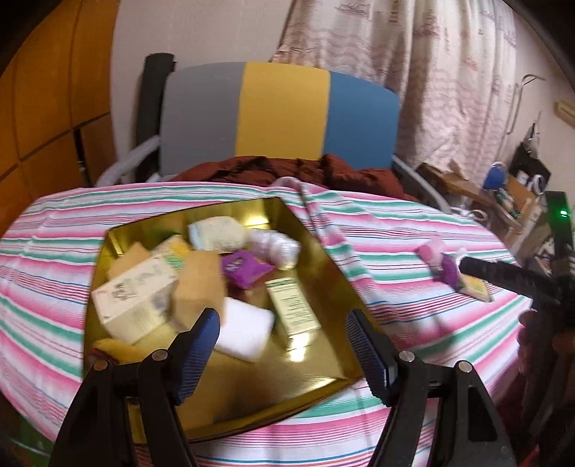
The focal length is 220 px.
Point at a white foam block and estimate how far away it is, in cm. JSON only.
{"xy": [246, 329], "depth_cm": 20.6}
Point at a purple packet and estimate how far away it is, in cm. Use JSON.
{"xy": [242, 268], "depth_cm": 25.5}
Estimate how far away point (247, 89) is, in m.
0.762
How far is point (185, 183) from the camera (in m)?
0.462
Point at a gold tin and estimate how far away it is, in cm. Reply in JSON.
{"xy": [238, 396], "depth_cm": 17.3}
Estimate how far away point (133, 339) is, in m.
0.183
